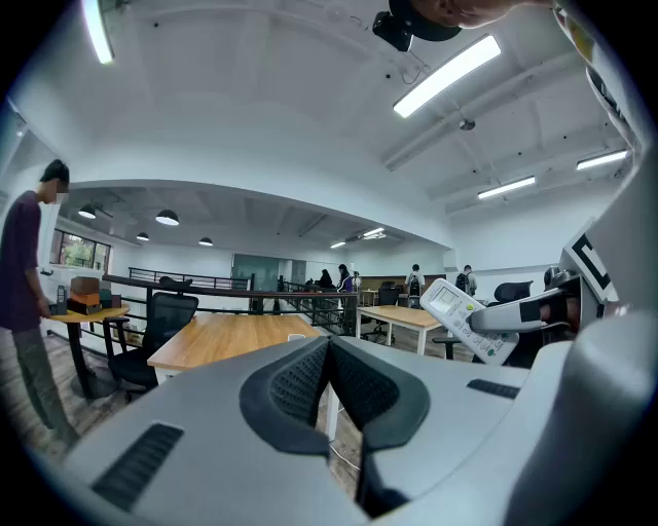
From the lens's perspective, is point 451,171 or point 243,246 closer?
point 451,171

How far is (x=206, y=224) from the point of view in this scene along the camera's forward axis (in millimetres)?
5795

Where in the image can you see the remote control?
[461, 317]

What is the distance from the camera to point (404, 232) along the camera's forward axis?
3362 mm

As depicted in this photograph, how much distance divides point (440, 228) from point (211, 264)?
9.05 metres

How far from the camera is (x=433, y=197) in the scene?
4.08 metres

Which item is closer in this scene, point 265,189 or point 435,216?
point 265,189

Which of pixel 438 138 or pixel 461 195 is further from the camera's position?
pixel 461 195

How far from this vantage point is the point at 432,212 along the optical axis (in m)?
4.04

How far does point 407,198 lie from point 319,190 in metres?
2.40

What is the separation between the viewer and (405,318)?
6.305ft

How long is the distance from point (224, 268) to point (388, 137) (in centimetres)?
759.2

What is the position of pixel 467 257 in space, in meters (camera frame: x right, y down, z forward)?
(4.367, -0.153, 3.995)

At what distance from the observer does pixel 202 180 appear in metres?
1.56

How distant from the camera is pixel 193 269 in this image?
5.63m

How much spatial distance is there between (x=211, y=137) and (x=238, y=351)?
2.81 meters

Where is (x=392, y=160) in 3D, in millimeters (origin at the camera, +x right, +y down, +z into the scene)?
(1423, -2324, 3041)

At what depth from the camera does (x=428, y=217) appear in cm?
386.3
